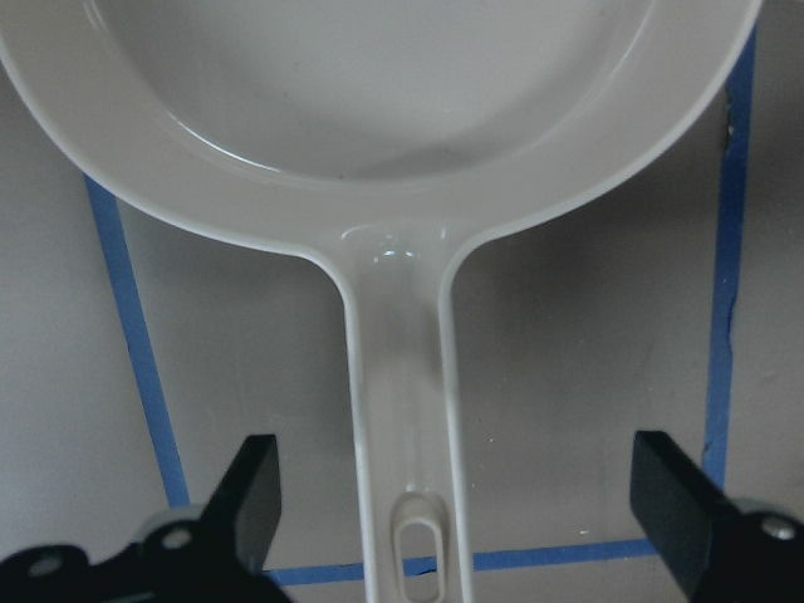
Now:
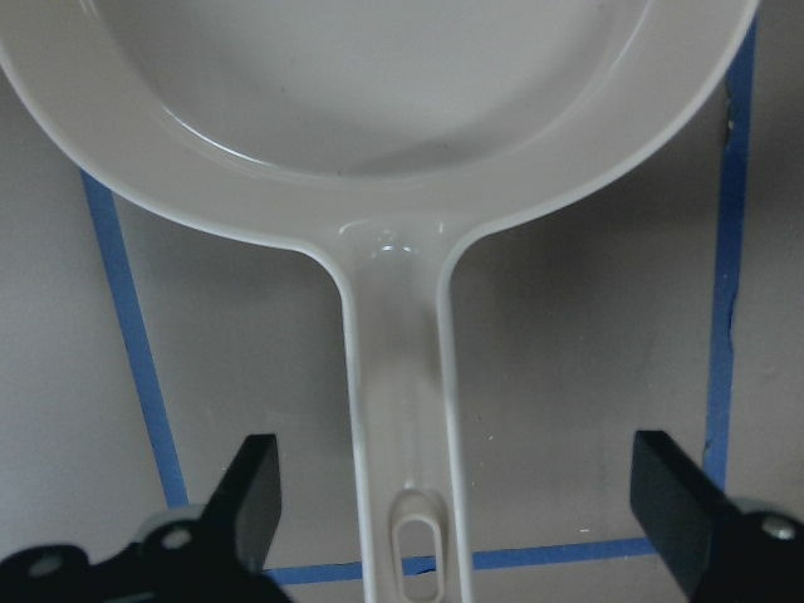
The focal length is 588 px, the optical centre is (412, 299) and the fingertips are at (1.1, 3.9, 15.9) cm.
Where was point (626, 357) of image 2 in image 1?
[625, 364]
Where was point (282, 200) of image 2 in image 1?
[285, 206]
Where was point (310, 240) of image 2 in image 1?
[313, 245]
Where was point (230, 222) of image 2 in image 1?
[232, 228]
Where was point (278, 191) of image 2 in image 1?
[281, 196]
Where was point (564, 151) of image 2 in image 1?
[567, 158]
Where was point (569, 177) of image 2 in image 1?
[572, 187]
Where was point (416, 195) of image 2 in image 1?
[419, 200]
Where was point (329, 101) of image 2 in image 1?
[332, 107]
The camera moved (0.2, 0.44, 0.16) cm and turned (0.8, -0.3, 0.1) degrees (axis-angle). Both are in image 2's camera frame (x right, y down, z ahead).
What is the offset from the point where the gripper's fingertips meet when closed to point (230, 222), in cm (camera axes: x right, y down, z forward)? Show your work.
In image 1: (232, 228)
Lens distortion: small
With the camera's turn undone = (232, 228) rotated by (-0.8, 0.3, -0.1) degrees = (236, 237)
Shift in y = 237 − 222 = 15 px
Pixels from centre = 237 − 299 = -62 px
Depth = (focal length × move down − pixels from centre × move ahead) / shift = (588 × 0.44 − (-62) × 0.16) / 15 = (258.72 − (-9.92)) / 15 = 268.64 / 15 = 17.9 cm
Right of the camera = (x − centre x) × depth / focal length = (230 − 412) × 17.9 / 588 = -5.5 cm
Down from the camera = (y − centre y) × depth / focal length = (222 − 299) × 17.9 / 588 = -2.3 cm
Offset = (right, down, depth) − fingertips = (-5.5, -2.3, 17.9) − (1.1, 3.9, 15.9) = (-6.6, -6.2, 2.0) cm
Would closing now pinch that exact spot? no
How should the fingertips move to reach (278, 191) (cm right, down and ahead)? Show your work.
In image 1: (281, 196)
Lens distortion: small
With the camera's turn undone = (281, 196) rotated by (-0.8, 0.3, -0.1) degrees = (284, 205)
Shift in y = 205 − 191 = 14 px
Pixels from centre = 205 − 299 = -94 px
Depth = (focal length × move down − pixels from centre × move ahead) / shift = (588 × 0.44 − (-94) × 0.16) / 14 = (258.72 − (-15.04)) / 14 = 273.76 / 14 = 19.6 cm
Right of the camera = (x − centre x) × depth / focal length = (278 − 412) × 19.6 / 588 = -4.5 cm
Down from the camera = (y − centre y) × depth / focal length = (191 − 299) × 19.6 / 588 = -3.6 cm
Offset = (right, down, depth) − fingertips = (-4.5, -3.6, 19.6) − (1.1, 3.9, 15.9) = (-5.6, -7.5, 3.7) cm
Would closing now pinch that exact spot? no
